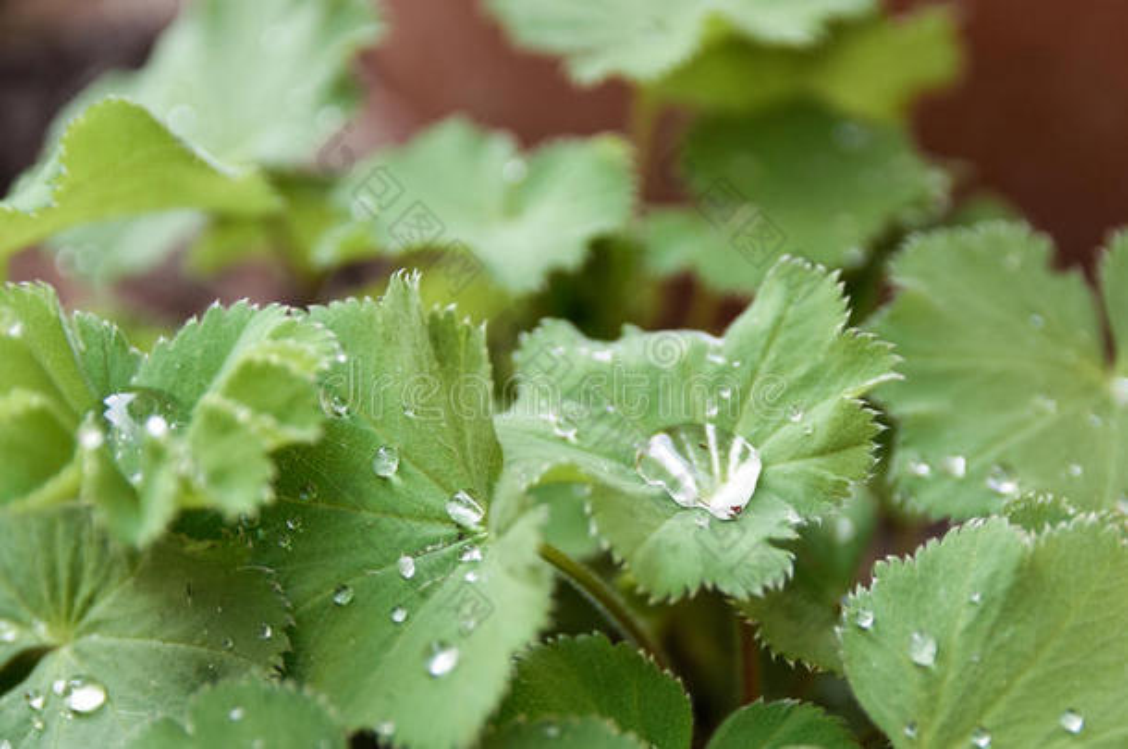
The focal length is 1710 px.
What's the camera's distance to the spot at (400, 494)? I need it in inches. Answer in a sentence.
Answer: The camera sees the spot at (400, 494) at a depth of 7.0 inches.
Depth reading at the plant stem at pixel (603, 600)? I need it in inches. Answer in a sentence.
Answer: The distance from the camera to the plant stem at pixel (603, 600) is 7.4 inches.
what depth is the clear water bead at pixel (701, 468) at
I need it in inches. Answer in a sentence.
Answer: The distance from the camera to the clear water bead at pixel (701, 468) comes out to 7.1 inches.
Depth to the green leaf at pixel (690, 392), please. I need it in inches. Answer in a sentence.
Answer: In this image, the depth of the green leaf at pixel (690, 392) is roughly 7.3 inches.
